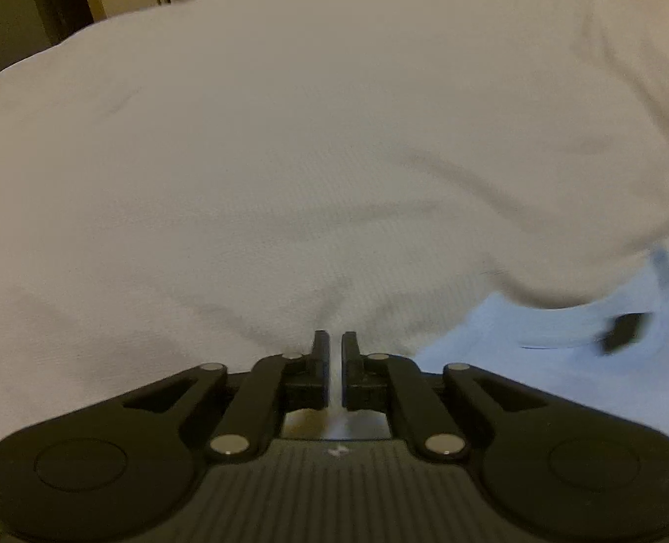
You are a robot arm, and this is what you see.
Q: How much is the distance from the point at (x=567, y=69) to the point at (x=224, y=56) (centimetres)? Return JSON.
A: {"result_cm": 36.2}
Q: Work out whether the point at (x=332, y=124) or the point at (x=224, y=56) is the more distant one. Return JSON.
A: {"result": "point at (x=224, y=56)"}
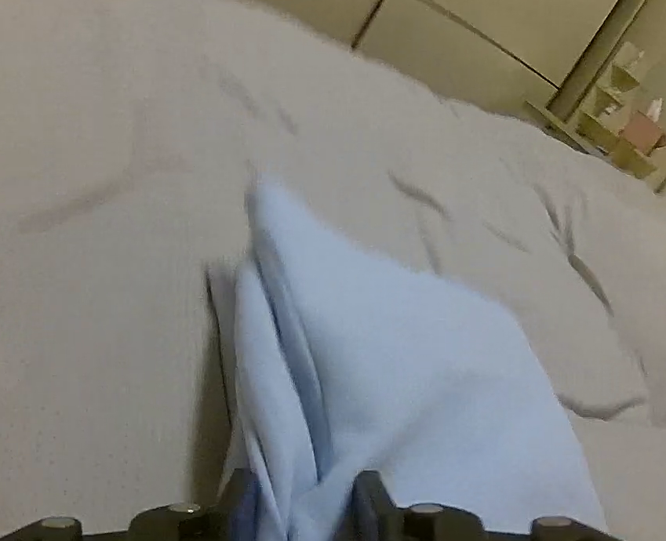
Q: How much is the distance from the point at (x=536, y=26) to the point at (x=593, y=81) (centimetres)? Return JSON.
A: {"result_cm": 33.0}
Q: Work out whether the point at (x=593, y=81) or the point at (x=609, y=452) is the more distant one. Return JSON.
A: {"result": "point at (x=593, y=81)"}
